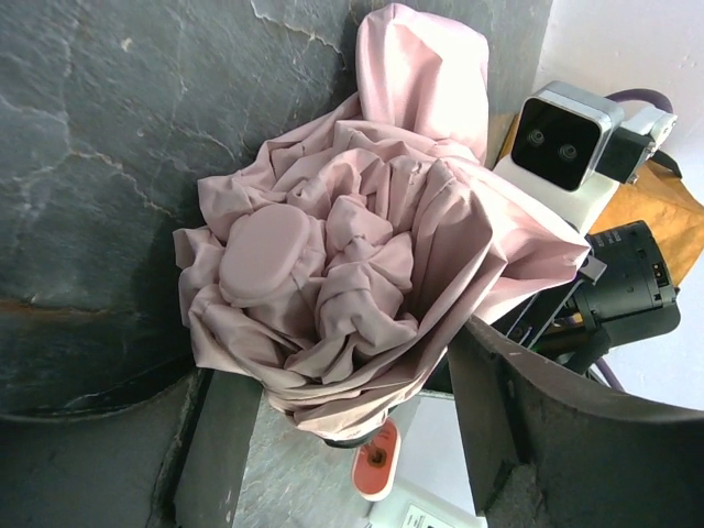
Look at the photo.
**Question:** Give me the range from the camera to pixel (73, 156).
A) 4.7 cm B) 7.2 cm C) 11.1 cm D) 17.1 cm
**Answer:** B) 7.2 cm

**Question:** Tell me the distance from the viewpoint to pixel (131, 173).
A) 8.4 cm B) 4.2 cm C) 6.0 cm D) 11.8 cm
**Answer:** A) 8.4 cm

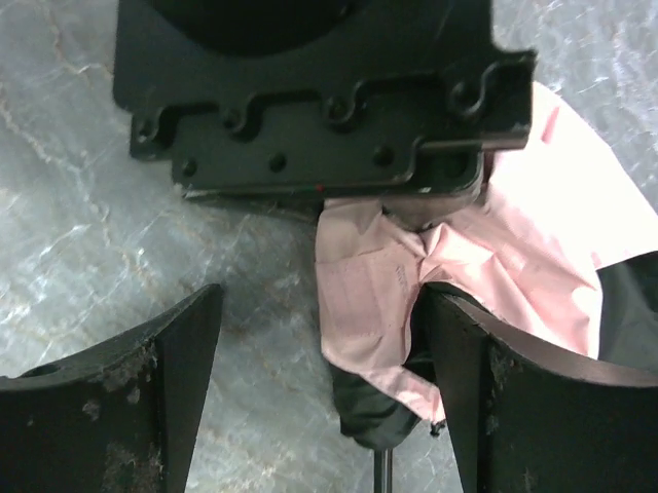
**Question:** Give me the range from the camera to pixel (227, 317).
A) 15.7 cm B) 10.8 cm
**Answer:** A) 15.7 cm

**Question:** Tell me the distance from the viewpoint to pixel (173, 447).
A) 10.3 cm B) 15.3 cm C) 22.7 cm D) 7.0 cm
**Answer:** A) 10.3 cm

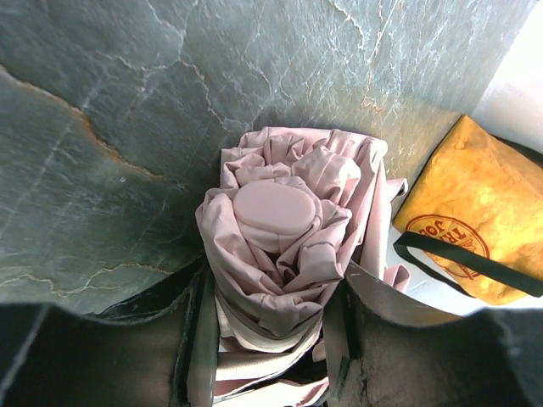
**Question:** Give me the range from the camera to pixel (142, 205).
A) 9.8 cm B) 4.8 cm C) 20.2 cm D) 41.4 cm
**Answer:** A) 9.8 cm

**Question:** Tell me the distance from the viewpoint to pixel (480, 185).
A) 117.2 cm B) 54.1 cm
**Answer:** B) 54.1 cm

